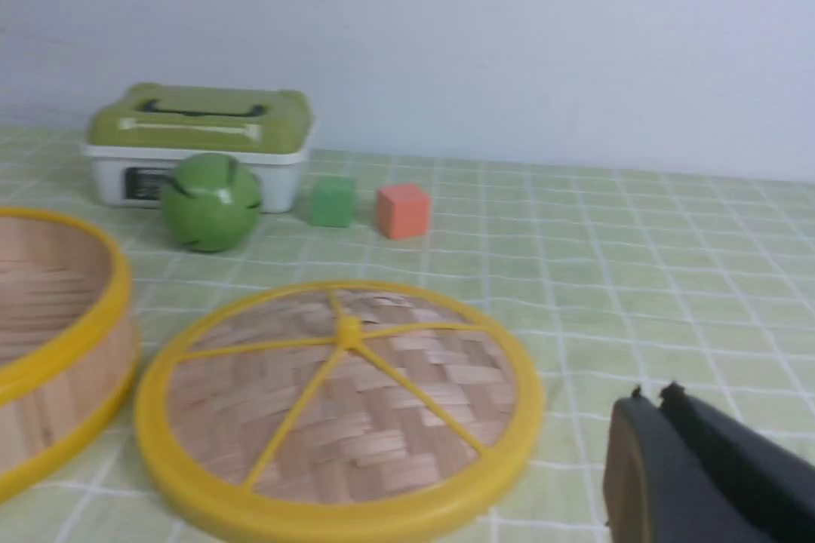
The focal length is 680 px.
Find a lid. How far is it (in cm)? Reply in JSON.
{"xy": [170, 118], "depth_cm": 59.7}
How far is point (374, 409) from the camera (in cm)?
34.4
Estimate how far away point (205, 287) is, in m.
0.505
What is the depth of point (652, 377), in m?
0.425
